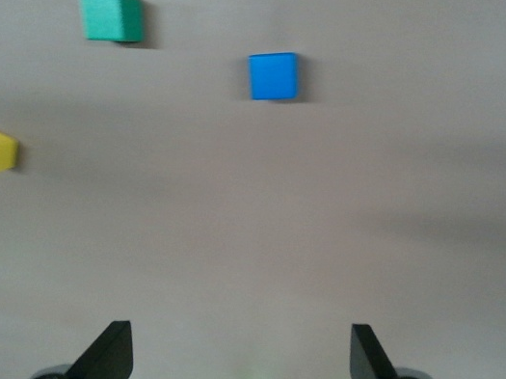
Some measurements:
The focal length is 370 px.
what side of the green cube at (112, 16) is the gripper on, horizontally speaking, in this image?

right

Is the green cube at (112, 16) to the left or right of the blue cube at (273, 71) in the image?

left

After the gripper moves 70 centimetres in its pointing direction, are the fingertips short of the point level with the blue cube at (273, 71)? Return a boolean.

false

